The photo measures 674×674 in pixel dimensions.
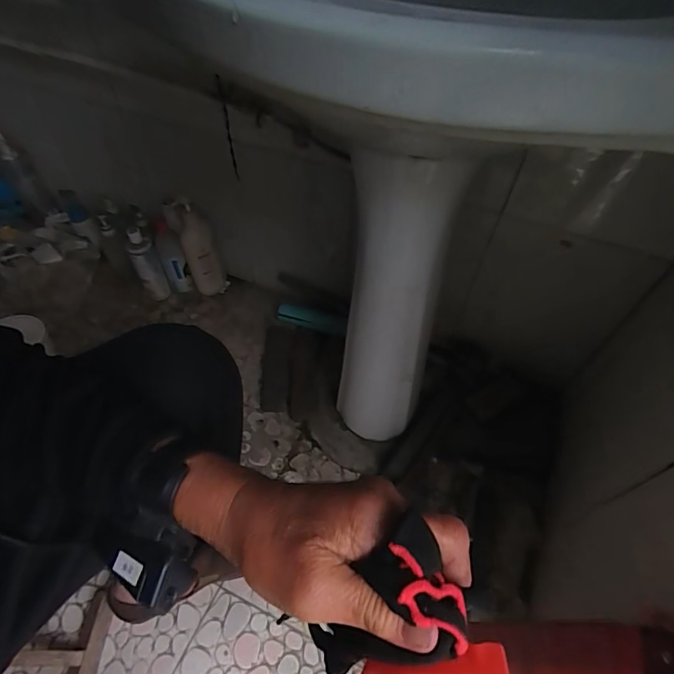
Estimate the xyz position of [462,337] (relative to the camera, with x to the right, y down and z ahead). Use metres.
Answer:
(0.260, 0.002, 0.890)

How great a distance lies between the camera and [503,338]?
86.7 cm

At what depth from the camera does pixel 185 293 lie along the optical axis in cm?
108.7

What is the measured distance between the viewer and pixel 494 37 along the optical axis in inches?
7.42

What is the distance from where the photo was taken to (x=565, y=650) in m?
0.416

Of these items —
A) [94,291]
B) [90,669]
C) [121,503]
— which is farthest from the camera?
[94,291]

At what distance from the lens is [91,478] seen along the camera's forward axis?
0.297 m

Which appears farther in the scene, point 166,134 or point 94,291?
point 94,291

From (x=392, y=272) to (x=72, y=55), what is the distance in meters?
0.753

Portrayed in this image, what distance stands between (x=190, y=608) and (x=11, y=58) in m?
1.113

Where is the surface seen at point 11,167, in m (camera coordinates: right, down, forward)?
(-0.863, -0.450, 1.137)

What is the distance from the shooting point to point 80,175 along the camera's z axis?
1.073 m

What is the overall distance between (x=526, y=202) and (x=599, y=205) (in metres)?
0.184

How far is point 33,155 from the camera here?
1.099m

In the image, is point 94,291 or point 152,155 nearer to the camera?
point 152,155

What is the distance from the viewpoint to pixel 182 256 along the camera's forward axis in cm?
102.0

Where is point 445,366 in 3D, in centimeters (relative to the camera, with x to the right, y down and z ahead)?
(23.4, 6.4, 92.4)

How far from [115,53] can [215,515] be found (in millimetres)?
814

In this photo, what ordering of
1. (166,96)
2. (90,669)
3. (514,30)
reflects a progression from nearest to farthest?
(514,30), (90,669), (166,96)

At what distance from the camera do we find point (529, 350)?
2.824 ft

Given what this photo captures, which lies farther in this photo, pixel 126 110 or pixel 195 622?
pixel 126 110

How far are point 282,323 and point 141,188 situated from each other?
17.75 inches

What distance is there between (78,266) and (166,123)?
0.461 metres
